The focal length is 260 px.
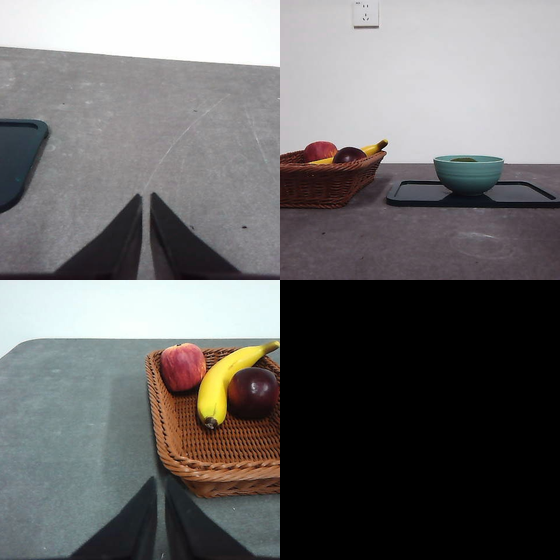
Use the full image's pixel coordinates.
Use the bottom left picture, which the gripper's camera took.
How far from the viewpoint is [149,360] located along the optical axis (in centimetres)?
41.0

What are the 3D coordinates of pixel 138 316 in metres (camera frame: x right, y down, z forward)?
(-0.003, -0.264, 0.683)

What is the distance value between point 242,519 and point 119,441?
0.555ft

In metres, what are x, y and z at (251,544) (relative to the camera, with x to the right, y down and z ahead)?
(0.093, 0.104, 0.216)

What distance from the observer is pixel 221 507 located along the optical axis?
9.78 inches

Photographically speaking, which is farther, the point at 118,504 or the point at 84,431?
the point at 84,431

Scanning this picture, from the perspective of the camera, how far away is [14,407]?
0.414 meters

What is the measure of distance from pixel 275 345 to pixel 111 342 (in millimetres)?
416

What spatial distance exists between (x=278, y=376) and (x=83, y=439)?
0.280m

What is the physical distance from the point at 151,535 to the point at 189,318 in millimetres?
673

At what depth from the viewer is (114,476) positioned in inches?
11.31

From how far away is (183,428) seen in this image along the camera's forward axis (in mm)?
344

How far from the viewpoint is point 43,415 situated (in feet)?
1.293

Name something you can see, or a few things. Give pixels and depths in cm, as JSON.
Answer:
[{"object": "dark purple-brown round fruit", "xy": [254, 392], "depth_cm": 32.2}, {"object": "banana", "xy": [220, 382], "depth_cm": 36.1}, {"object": "red apple", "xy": [183, 366], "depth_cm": 37.8}, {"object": "wicker basket", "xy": [243, 455], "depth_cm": 29.6}]

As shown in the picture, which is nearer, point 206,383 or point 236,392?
point 236,392

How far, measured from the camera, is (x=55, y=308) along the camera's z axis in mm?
670

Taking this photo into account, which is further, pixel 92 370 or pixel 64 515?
pixel 92 370

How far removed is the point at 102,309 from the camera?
26.48 inches
